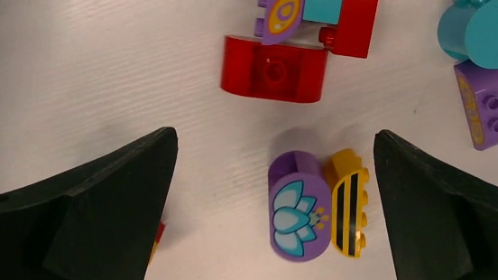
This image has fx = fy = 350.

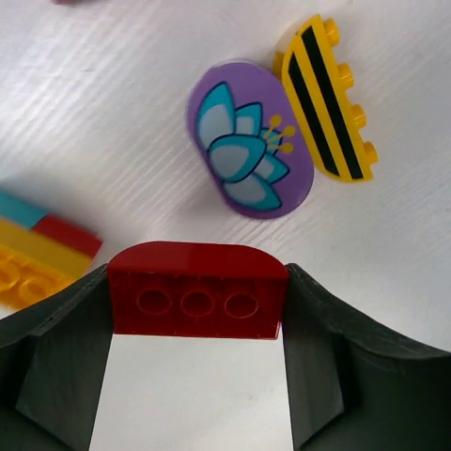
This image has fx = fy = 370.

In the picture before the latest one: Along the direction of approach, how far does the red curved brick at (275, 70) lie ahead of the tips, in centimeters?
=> About 5.8 centimeters, forward only.
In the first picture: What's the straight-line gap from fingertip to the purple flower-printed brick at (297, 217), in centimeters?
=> approx 8.7 centimeters
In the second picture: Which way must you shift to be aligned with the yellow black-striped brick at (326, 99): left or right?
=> Looks like right.
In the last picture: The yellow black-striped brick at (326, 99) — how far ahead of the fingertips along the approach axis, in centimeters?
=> 3.7 centimeters along the approach axis.
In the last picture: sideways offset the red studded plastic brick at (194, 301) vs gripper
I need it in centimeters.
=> 0.1 centimeters to the right, more or less.
